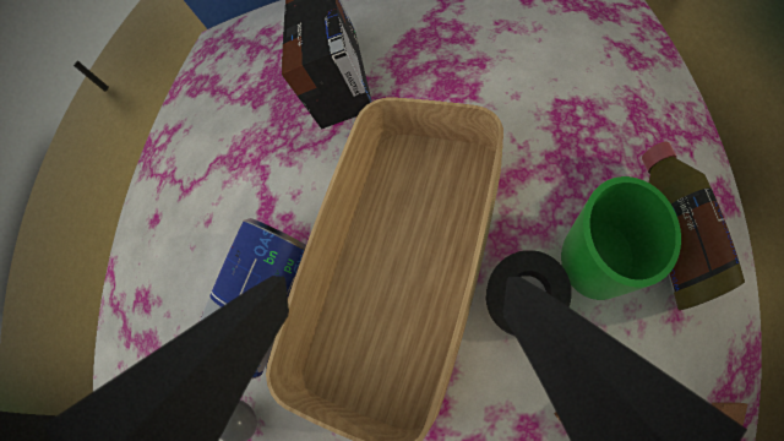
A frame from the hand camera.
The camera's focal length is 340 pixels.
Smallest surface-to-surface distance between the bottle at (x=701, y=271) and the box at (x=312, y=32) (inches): 10.2
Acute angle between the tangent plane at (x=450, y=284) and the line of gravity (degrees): 90
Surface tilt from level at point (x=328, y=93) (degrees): 90
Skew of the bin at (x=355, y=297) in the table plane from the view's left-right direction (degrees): 73
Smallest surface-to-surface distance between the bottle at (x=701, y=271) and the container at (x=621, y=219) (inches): 0.4
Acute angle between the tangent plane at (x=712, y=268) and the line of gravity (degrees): 63
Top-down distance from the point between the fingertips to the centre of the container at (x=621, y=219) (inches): 5.5
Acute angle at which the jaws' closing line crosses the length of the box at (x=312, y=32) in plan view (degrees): 78
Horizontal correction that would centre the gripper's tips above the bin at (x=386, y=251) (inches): 2.0
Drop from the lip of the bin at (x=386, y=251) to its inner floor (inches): 2.0
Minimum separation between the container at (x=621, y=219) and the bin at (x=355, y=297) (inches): 2.3
